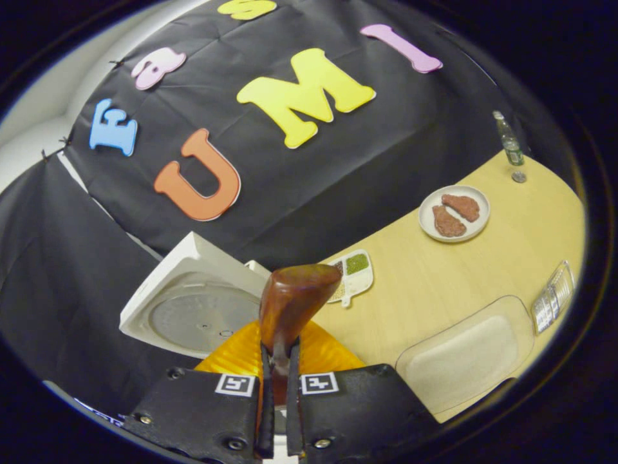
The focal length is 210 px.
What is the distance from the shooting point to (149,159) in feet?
1.75

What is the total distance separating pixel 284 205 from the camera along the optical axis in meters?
0.68

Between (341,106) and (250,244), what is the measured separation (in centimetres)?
63.1

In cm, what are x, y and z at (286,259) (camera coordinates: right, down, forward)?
(-8.5, 11.8, 77.4)

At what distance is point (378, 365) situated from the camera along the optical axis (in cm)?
6.9

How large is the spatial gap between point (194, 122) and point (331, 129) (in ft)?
1.50

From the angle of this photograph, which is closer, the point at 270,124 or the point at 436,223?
the point at 436,223

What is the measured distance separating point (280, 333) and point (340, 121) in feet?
2.12

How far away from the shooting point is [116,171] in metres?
0.50

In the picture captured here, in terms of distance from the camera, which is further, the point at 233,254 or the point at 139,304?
the point at 233,254

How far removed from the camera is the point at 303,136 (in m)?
0.58

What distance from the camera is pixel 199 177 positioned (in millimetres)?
613

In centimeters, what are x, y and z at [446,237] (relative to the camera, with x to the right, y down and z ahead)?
(35.3, 1.3, 44.0)

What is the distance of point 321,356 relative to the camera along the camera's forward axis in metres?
0.09

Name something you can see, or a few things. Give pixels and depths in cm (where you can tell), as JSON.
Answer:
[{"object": "wooden spoon", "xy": [292, 298], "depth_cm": 7.8}, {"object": "cooker lid", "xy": [192, 310], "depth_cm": 19.9}, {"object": "bottle", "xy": [508, 138]}, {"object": "clear ridged dish", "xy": [554, 296]}]

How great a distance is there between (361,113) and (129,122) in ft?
2.76

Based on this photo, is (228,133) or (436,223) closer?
(436,223)

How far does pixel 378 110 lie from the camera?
0.52 m
